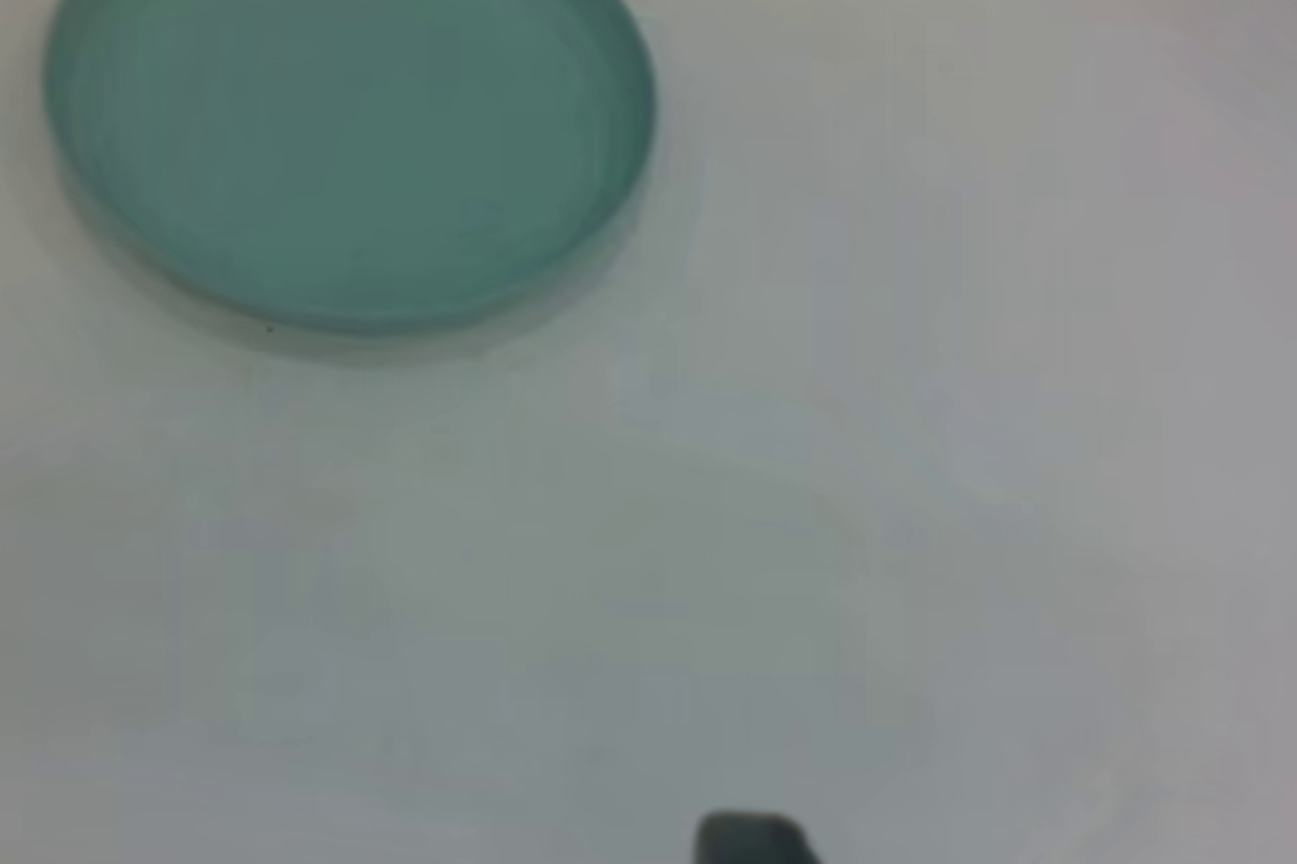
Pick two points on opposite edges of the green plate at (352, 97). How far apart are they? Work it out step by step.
True size: about 20.6 cm
Edge pixels: (45, 68), (653, 135)
Size in pixels = sqrt((653 - 45)^2 + (135 - 68)^2) = 612 px
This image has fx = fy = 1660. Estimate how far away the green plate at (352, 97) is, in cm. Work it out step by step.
Distance = focal length * true size / size in pixels = 1660 * 20.6 / 612 = 55.9 cm
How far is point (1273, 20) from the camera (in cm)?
64.1
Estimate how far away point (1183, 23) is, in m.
0.636
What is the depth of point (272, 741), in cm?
45.6
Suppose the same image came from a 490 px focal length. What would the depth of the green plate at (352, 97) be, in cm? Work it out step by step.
Distance = focal length * true size / size in pixels = 490 * 20.6 / 612 = 16.5 cm
